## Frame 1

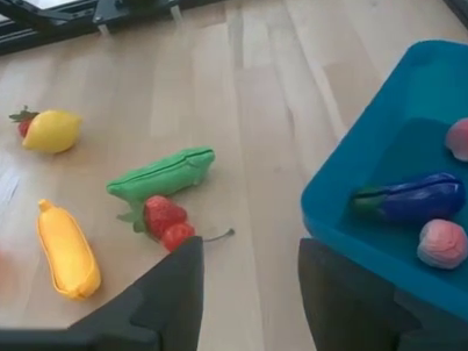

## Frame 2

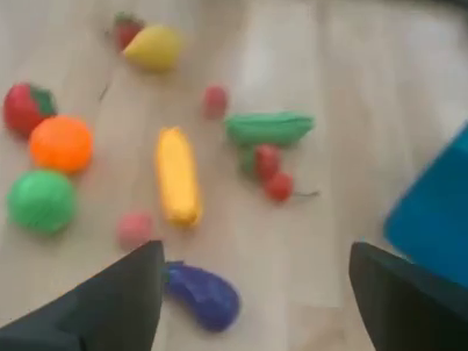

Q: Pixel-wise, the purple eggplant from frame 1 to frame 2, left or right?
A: Left
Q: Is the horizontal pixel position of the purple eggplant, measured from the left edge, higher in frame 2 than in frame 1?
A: No
